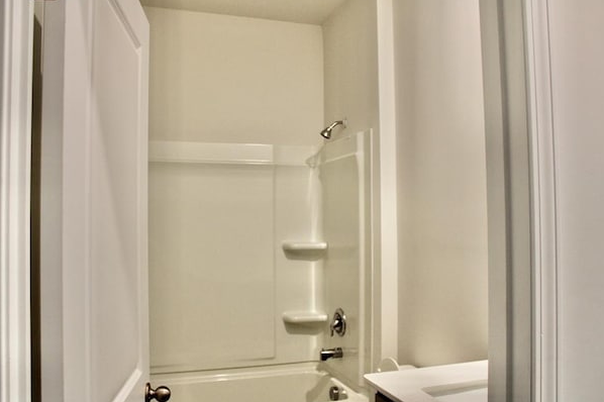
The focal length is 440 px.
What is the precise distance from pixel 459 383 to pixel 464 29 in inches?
44.6

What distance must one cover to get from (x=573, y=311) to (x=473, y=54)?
1069 mm

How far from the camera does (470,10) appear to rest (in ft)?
4.85

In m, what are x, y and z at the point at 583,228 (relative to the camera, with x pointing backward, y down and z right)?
(-0.65, 0.04, 0.41)

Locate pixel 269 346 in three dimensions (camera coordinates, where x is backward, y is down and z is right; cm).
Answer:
(-252, 84, -19)

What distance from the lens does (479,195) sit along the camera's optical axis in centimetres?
142

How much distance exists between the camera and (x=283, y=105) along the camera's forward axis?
2.67 metres

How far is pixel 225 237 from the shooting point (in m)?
2.50

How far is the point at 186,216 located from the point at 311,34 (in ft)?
4.42

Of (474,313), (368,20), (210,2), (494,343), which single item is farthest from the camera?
(210,2)

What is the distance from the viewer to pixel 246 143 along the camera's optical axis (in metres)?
2.58

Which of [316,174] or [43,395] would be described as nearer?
[43,395]

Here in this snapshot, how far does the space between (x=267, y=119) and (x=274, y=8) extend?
0.62m

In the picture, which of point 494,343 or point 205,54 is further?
point 205,54

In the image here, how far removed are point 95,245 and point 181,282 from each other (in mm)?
1570

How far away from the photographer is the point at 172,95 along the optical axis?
2491mm

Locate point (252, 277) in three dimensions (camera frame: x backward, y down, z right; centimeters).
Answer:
(-252, 44, -29)

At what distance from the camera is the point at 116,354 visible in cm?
107

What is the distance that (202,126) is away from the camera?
254 cm

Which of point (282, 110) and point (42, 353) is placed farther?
point (282, 110)

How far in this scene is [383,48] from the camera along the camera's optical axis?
195cm

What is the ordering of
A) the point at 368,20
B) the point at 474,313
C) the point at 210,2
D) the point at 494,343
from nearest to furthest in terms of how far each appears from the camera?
the point at 494,343 → the point at 474,313 → the point at 368,20 → the point at 210,2

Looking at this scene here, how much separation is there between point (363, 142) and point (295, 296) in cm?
104
